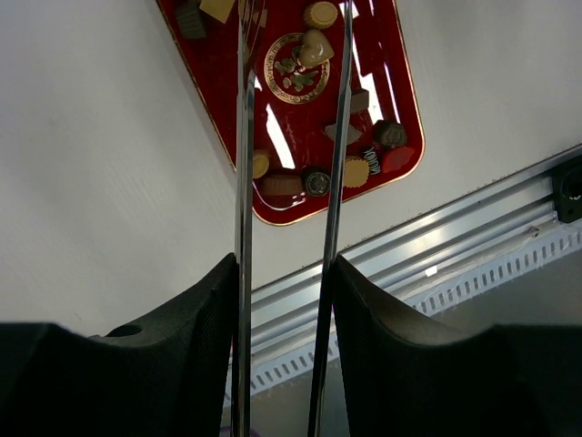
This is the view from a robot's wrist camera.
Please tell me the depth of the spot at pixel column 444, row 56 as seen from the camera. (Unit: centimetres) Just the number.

31.1

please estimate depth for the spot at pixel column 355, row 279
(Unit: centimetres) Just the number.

11.2

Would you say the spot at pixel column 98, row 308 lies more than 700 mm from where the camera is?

Nope

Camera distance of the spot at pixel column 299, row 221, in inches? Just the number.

13.8

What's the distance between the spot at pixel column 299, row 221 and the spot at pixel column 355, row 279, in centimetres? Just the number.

23.9

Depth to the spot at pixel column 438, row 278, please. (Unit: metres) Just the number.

0.402

